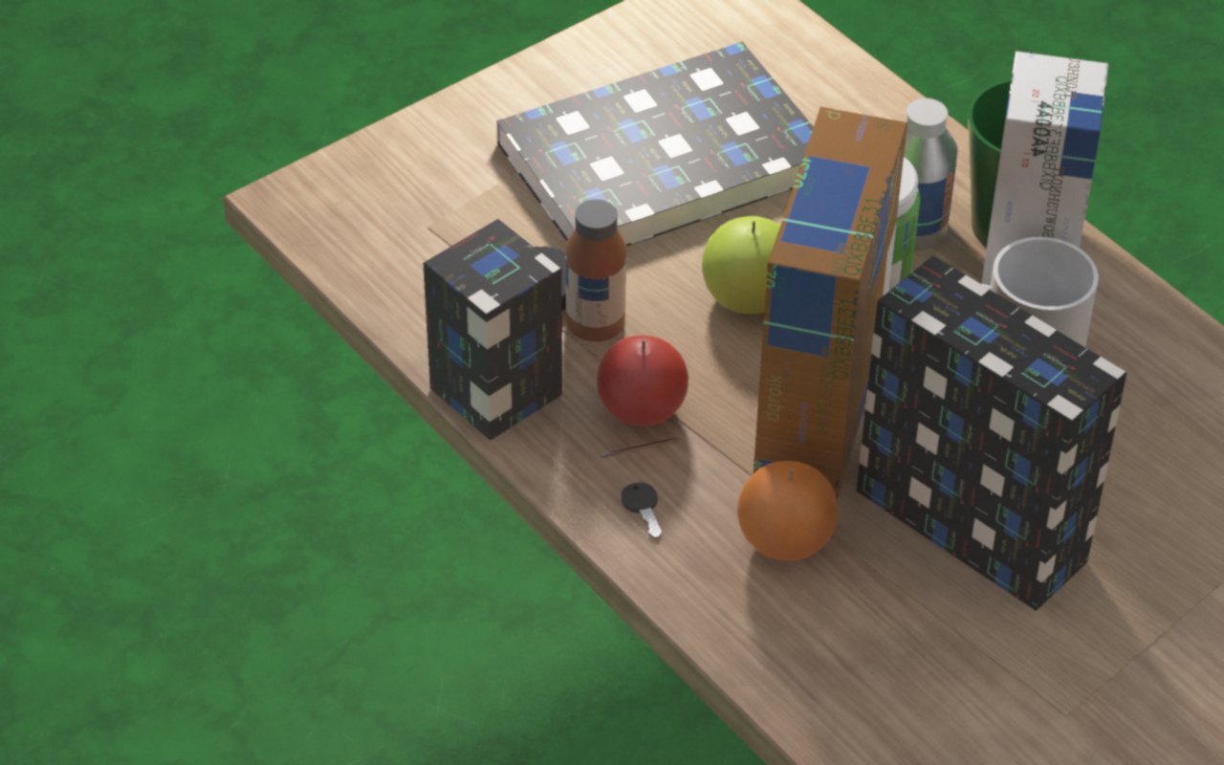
Let me know the length of the book seen at x=662, y=144. [metres] Round it. 0.2 m
How much jaw opening does the box seen at x=493, y=328 require, in metres? Round it. 0.1 m
How about the bottle seen at x=596, y=273, does it exceed 0.09 m across? no
